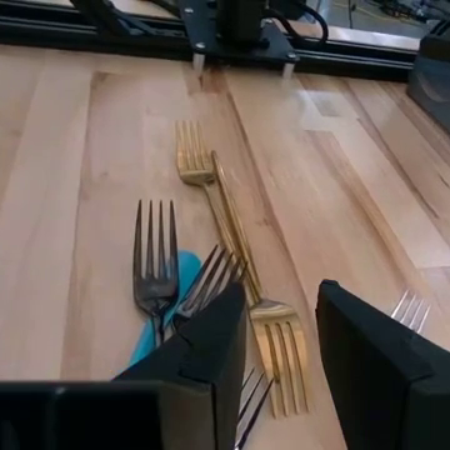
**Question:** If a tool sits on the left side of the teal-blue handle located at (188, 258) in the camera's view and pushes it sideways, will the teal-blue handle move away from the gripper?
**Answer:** no

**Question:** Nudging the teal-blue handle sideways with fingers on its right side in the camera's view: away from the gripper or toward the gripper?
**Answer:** away from the gripper

